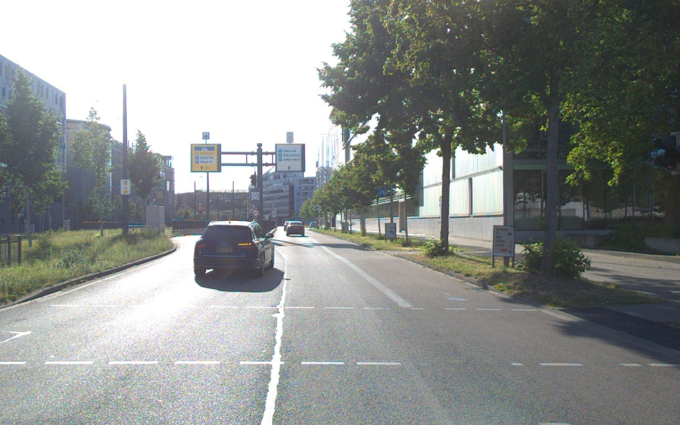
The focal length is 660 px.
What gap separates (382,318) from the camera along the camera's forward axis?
11.0 m

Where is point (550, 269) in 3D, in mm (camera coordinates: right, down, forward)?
(4782, 1236, 15160)

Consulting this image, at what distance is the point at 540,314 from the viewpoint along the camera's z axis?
11825 mm

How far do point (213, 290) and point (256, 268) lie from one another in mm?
2034

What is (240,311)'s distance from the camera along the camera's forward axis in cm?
1135

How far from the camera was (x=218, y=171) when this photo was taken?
2186 inches

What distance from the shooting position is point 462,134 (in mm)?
22701

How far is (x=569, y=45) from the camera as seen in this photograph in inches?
511

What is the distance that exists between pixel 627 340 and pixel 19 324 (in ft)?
29.0

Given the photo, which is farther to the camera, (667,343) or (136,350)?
(667,343)

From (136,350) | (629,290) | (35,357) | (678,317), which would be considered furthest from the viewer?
(629,290)

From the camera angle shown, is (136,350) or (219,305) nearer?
(136,350)

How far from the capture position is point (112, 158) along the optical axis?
36.4 metres

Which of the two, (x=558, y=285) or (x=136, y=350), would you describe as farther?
(x=558, y=285)

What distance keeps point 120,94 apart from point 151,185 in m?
6.72

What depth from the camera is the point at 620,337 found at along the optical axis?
9.56 metres

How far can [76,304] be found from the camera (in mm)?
12052

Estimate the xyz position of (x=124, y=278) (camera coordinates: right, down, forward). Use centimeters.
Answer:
(-561, 164, 1715)

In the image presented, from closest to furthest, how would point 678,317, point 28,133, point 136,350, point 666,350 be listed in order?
point 136,350
point 666,350
point 678,317
point 28,133

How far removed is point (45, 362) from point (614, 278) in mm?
14112

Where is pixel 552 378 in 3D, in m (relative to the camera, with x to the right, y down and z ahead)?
(2.24, 1.67, 7.03)

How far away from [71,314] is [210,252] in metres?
5.31

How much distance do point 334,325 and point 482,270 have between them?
9270 millimetres
